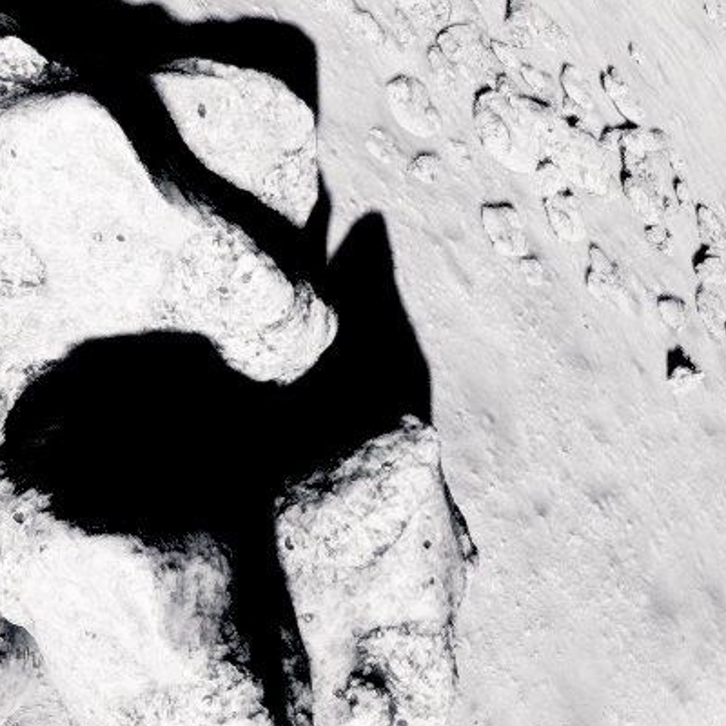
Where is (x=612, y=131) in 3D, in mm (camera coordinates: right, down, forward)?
(5250, -4801, 12343)

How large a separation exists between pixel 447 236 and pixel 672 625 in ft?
23.4

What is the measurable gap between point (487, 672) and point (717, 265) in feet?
36.0

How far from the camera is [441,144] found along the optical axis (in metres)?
9.27

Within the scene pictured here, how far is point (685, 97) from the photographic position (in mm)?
15658

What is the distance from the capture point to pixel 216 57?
23.9 feet

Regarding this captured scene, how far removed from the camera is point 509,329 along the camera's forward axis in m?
8.82

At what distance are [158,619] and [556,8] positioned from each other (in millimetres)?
14646

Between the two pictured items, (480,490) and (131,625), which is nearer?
(131,625)

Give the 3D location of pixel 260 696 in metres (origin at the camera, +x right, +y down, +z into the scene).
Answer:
(-0.57, 1.88, 3.16)

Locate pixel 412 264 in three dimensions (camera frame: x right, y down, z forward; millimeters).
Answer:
(700, -1329, 8063)

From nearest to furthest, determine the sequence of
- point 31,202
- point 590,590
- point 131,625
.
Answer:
point 131,625 → point 31,202 → point 590,590

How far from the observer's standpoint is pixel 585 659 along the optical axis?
7545 mm

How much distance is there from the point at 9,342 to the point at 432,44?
8526 millimetres

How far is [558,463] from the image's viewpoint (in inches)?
334

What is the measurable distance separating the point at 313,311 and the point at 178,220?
126cm

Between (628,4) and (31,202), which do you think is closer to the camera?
(31,202)

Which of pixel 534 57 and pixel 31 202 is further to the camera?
pixel 534 57

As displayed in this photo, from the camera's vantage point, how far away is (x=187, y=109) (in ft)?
13.7

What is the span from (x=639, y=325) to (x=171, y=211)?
9.90 meters

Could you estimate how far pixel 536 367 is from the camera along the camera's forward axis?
8908 mm

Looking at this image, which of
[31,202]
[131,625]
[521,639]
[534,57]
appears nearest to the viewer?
[131,625]

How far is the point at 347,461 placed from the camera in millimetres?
4138
